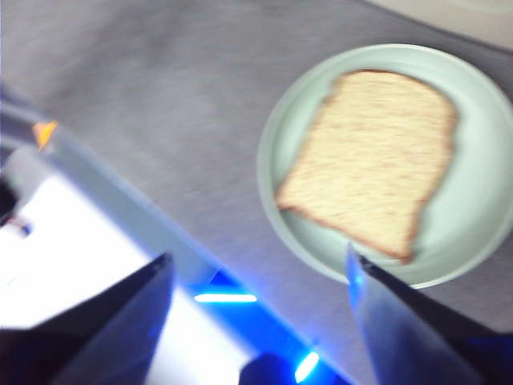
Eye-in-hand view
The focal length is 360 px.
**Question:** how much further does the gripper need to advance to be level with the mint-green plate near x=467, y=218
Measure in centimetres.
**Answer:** Roughly 13.7 cm.

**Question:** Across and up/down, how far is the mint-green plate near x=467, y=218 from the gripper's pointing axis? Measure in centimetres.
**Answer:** Right: 15.7 cm / down: 4.8 cm.

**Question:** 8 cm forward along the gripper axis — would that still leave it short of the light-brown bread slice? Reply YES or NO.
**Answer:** YES.

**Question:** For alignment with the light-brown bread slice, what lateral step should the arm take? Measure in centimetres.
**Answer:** Right: 9.0 cm.

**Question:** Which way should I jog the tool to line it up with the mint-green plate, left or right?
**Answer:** Right.

